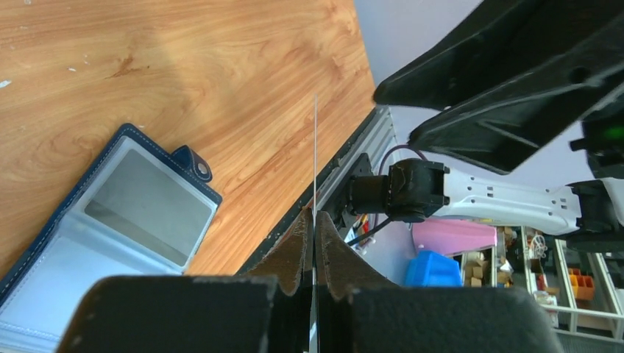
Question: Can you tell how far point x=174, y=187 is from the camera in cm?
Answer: 25.1 cm

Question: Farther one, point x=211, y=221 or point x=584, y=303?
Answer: Point x=584, y=303

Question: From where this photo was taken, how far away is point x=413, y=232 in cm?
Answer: 85.2 cm

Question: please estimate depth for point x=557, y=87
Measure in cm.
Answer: 14.8 cm

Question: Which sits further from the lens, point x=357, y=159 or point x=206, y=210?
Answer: Point x=357, y=159

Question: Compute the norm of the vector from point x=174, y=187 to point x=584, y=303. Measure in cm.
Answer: 523.2 cm

